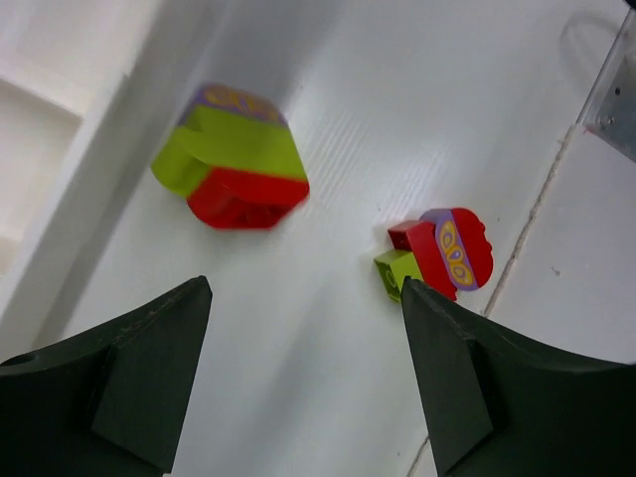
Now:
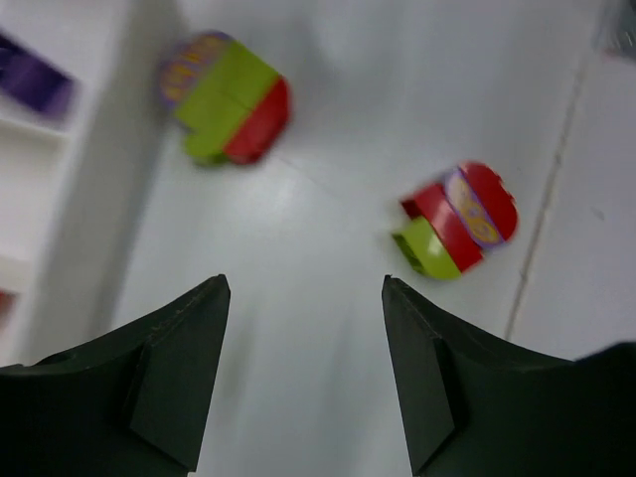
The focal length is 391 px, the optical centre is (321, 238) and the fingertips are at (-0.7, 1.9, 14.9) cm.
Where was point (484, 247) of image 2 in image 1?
[459, 289]
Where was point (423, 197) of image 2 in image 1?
[413, 231]
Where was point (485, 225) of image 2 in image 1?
[464, 268]
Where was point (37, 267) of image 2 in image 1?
[28, 251]
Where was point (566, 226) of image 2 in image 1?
[528, 279]
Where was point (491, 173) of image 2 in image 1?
[478, 222]
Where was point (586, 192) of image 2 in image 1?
[550, 251]
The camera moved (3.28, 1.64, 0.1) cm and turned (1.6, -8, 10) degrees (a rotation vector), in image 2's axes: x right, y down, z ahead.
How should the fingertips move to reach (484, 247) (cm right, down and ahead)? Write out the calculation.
Same point in image 1: (459, 289)
Lens distortion: small
Corrected for the turn = (459, 289) rotated by (-1.6, 8, -10) degrees = (533, 272)
Parallax in x = 533 − 484 = 49 px
Pixels from centre = 533 − 321 = 212 px
Depth = (focal length × move right − pixels from centre × move ahead) / parallax = (391 × 3.28 − 212 × 0.1) / 49 = (1282.48 − 21.2) / 49 = 1261.28 / 49 = 25.7 cm
Right of the camera = (x − centre x) × depth / focal length = (484 − 321) × 25.7 / 391 = 10.7 cm
Down from the camera = (y − centre y) × depth / focal length = (247 − 238) × 25.7 / 391 = 0.6 cm
Offset = (right, down, depth) − fingertips = (10.7, 0.6, 25.7) − (-0.7, 1.9, 14.9) = (11.4, -1.3, 10.8) cm
Between the fingers? no
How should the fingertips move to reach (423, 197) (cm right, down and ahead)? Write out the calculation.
Same point in image 1: (413, 231)
Lens distortion: small
Corrected for the turn = (413, 231) rotated by (-1.6, 8, -10) degrees = (471, 220)
Parallax in x = 471 − 423 = 48 px
Pixels from centre = 471 − 321 = 150 px
Depth = (focal length × move right − pixels from centre × move ahead) / parallax = (391 × 3.28 − 150 × 0.1) / 48 = (1282.48 − 15) / 48 = 1267.48 / 48 = 26.4 cm
Right of the camera = (x − centre x) × depth / focal length = (423 − 321) × 26.4 / 391 = 6.9 cm
Down from the camera = (y − centre y) × depth / focal length = (197 − 238) × 26.4 / 391 = -2.8 cm
Offset = (right, down, depth) − fingertips = (6.9, -2.8, 26.4) − (-0.7, 1.9, 14.9) = (7.6, -4.7, 11.5) cm
Between the fingers? no
